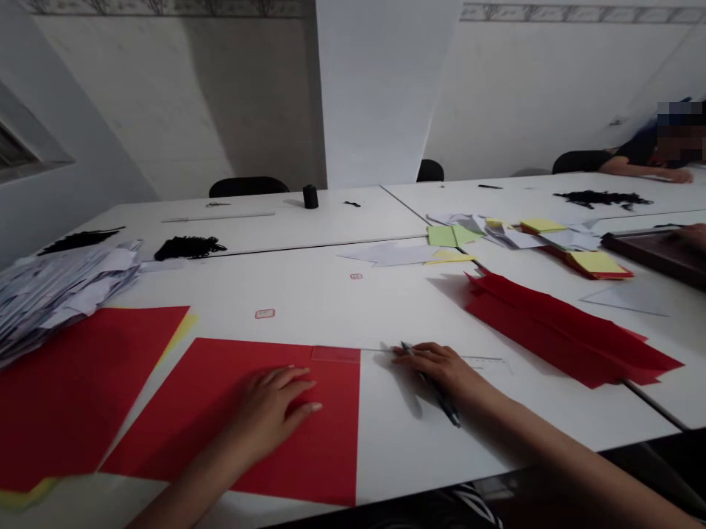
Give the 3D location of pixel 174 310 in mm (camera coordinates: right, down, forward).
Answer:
(-364, 124, 447)

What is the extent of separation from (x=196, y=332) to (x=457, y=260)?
64.0 centimetres

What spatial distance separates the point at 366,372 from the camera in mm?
367

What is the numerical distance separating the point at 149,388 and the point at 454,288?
0.600 m

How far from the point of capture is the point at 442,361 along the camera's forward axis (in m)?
0.336

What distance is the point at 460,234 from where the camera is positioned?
741 millimetres

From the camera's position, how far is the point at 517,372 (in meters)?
0.379

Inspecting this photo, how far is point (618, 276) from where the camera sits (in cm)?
58.8

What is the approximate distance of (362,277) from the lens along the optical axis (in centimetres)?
57.0

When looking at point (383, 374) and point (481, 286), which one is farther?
point (481, 286)

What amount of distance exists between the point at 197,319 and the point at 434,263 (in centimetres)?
57.1

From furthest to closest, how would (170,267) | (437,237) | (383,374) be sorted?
1. (437,237)
2. (170,267)
3. (383,374)

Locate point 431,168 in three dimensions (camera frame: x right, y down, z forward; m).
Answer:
(0.526, -0.869, 1.614)

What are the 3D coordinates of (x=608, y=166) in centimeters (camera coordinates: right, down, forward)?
(142.0, -72.7, 140.2)

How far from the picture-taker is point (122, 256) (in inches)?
18.14

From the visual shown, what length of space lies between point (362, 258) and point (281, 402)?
44.8 centimetres

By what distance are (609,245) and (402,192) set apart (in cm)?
71.2

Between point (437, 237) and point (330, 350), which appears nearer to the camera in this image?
point (330, 350)

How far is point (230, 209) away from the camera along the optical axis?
897 mm

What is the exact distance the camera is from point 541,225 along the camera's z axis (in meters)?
0.725

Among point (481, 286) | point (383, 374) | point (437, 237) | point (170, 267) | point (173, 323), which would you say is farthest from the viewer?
point (437, 237)

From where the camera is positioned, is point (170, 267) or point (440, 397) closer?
point (440, 397)

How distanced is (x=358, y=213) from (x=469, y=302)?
1.867ft
